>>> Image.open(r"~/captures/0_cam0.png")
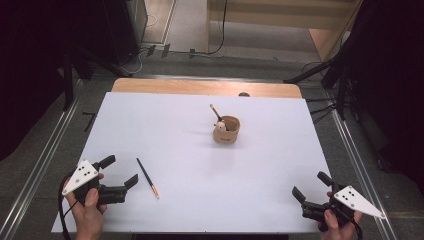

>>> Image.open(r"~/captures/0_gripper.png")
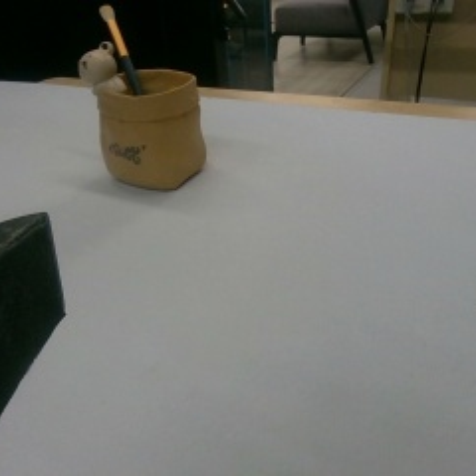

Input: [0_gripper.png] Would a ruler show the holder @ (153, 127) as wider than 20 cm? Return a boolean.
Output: False
